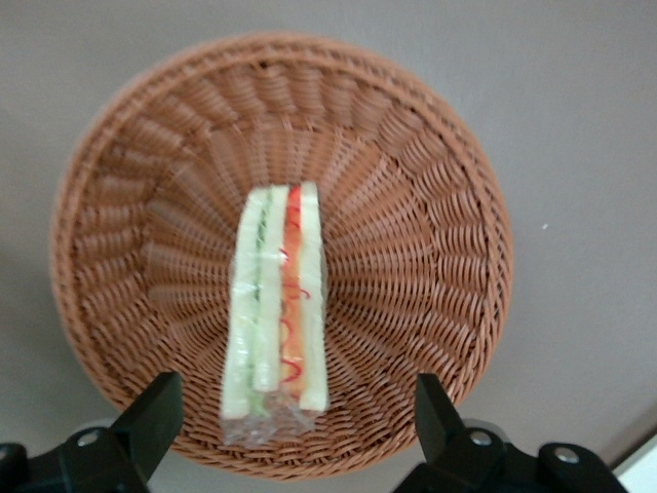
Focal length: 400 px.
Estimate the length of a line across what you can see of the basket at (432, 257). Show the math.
True size ≈ 28.6 cm
Edge pixels: (100, 118), (466, 394)
Size in pixels = sqrt((466 - 100)^2 + (394 - 118)^2) = 458 px
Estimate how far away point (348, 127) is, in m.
0.270
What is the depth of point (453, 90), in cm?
27.3
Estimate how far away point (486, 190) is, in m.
0.238
